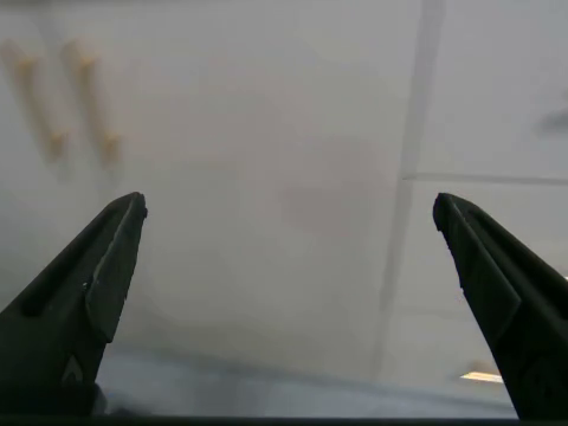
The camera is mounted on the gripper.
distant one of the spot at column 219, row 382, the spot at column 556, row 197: the spot at column 219, row 382
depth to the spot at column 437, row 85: 38cm
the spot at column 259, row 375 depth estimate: 78cm
